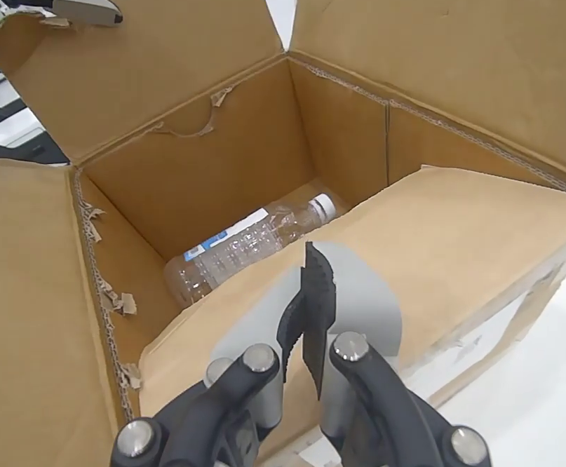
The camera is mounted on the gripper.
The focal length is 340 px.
Report the depth difference of the surface at (7, 121) with respect to the surface at (104, 0). Report lengths in mm. Format: JSON
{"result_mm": 1511}
Report the depth difference of the surface at (224, 85) with respect to the surface at (345, 22). Report lengths in mm. Format: JSON
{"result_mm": 69}
Report the depth difference of the surface at (346, 182) with respect to the surface at (81, 234). Report lengths in mm. Format: JSON
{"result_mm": 119}
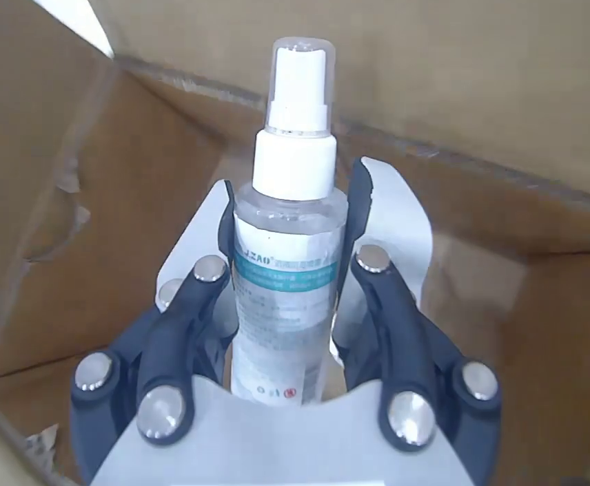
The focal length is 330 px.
Report the depth difference of the surface at (95, 264) with respect to the surface at (314, 93). Report lengths in mm. Format: JSON
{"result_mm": 159}
Report the depth difference of the surface at (169, 112) with respect to the surface at (406, 8). Report lengths in mm. Format: JSON
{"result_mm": 153}
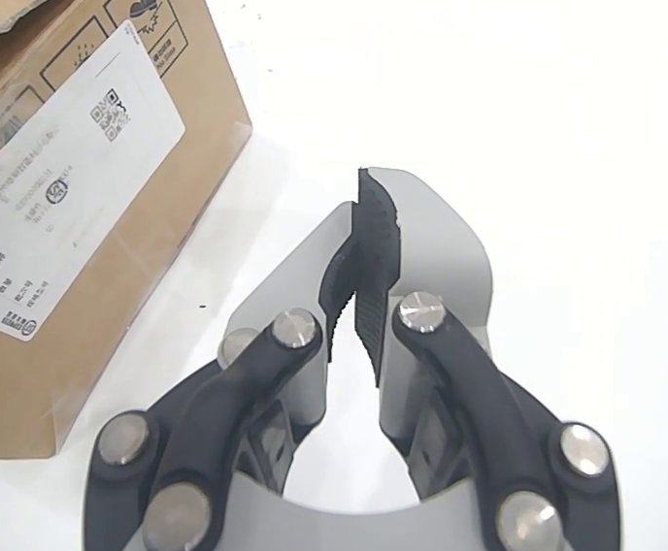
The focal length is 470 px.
Report the depth difference of the white label @ (42, 178) with respect to the surface at (18, 52). Report lengths in mm. Format: JSON
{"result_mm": 29}
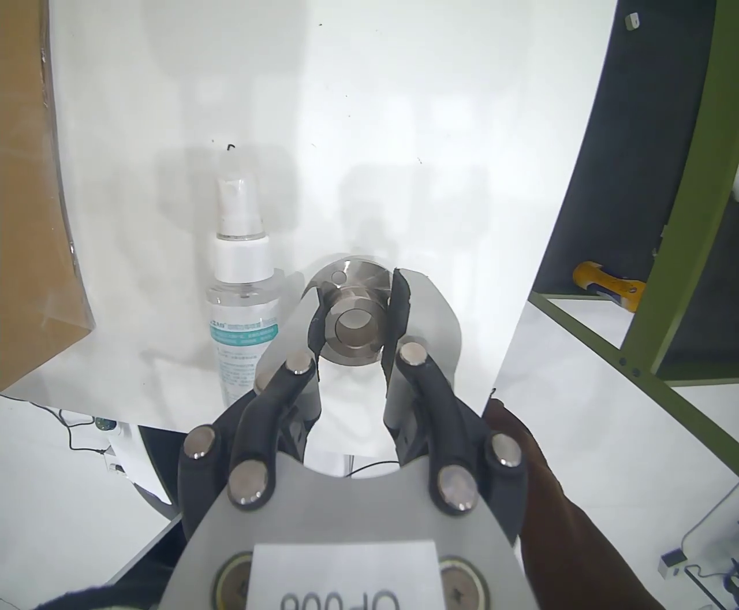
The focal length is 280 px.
Report the depth difference of the spray bottle @ (243, 305) with respect to the surface at (411, 375). Report lengths in mm. Format: JSON
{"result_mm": 50}
